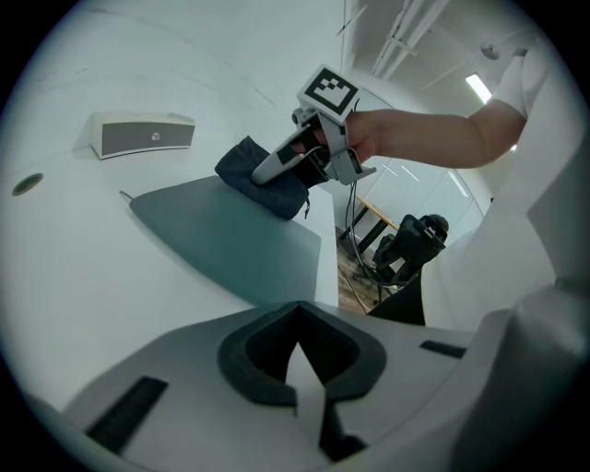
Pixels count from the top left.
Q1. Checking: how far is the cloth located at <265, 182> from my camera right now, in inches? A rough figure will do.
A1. I'd say 7 in.

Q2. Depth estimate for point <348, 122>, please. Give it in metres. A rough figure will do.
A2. 0.14 m.

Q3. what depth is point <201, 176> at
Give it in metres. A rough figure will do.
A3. It's roughly 0.21 m from the lens.

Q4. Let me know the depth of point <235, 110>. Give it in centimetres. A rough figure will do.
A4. That's 45 cm.

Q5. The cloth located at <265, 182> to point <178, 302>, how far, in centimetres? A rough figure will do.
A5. Somewhere around 17 cm.

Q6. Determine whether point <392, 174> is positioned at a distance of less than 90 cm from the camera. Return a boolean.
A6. false

